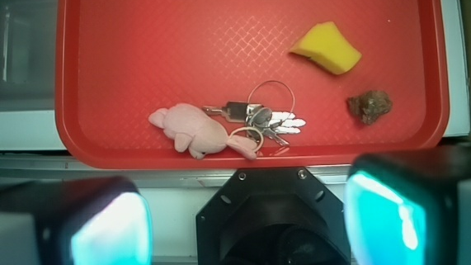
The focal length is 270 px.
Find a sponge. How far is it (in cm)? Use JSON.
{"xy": [327, 49], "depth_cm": 28.1}
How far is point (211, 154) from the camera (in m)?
0.281
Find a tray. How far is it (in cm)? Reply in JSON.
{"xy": [164, 20], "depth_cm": 30.0}
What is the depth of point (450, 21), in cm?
31.1
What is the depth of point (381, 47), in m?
0.303
